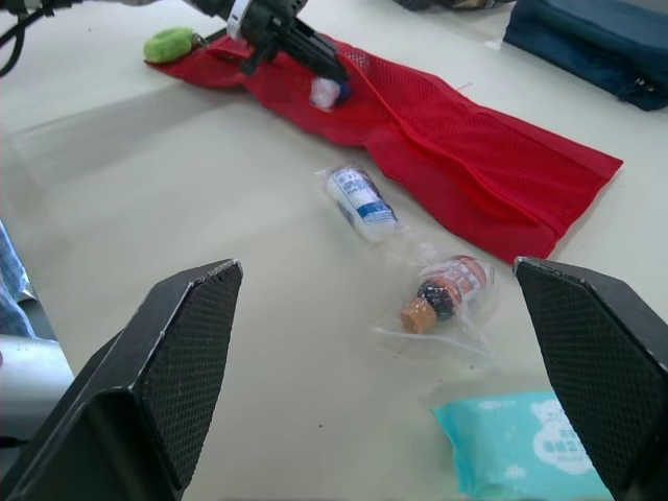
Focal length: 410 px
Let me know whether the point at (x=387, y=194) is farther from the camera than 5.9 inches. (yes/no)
Yes.
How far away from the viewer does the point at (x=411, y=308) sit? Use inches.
It's 9.9 inches away.
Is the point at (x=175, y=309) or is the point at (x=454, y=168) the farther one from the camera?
The point at (x=454, y=168) sits farther back.
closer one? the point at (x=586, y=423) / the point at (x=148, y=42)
The point at (x=586, y=423) is closest.
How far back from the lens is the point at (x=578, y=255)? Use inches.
That's 11.6 inches.
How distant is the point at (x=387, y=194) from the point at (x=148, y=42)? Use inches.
I'd say 12.8 inches.
